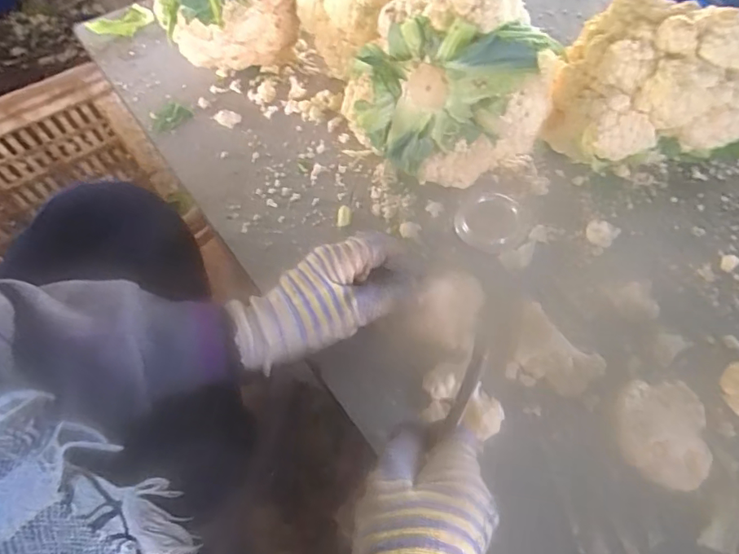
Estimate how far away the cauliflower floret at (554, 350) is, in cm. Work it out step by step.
Opposite edges: (520, 307), (601, 377)
True span ≈ 7.5 cm
Span in the image = √((601 − 520)² + (377 − 307)²) = 107 px
Focal length ≈ 500 px
Depth = focal length × true span / span in the image = 500 × 7.5 / 107 = 35.0 cm
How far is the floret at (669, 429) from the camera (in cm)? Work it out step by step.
Opposite edges: (669, 381), (669, 491)
True span ≈ 7.0 cm
Span in the image = 491 − 381 = 110 px
Depth = focal length × true span / span in the image = 500 × 7.0 / 110 = 31.8 cm
